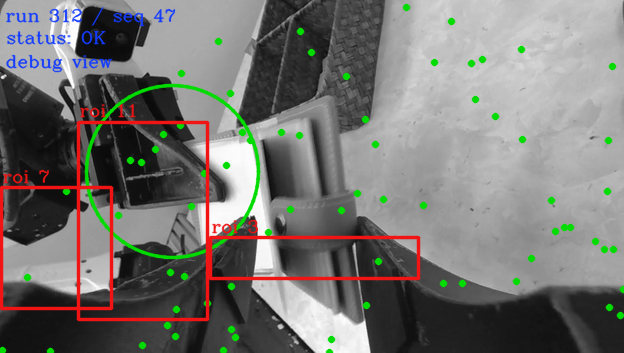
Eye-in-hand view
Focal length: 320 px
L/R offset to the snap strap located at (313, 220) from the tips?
That's 0.4 cm right.

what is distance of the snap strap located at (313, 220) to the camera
12.7 cm.

